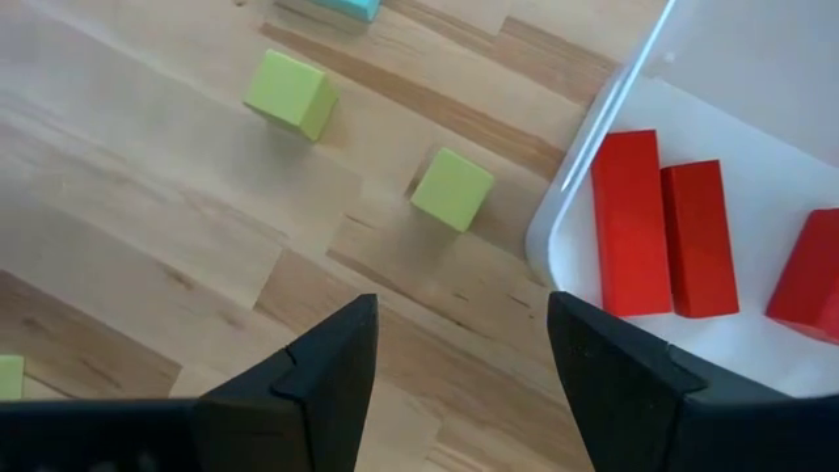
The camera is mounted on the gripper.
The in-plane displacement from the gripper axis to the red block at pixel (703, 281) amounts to 13 centimetres to the right and 4 centimetres down.
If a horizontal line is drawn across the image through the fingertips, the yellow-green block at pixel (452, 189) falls above it.
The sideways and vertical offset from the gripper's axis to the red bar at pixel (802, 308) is 17 centimetres to the right and 5 centimetres down.
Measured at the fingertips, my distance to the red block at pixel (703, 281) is 16 centimetres.
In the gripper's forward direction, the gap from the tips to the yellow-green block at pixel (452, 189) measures 10 centimetres.
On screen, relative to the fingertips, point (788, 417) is lower.
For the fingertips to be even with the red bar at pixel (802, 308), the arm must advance 9 centimetres.
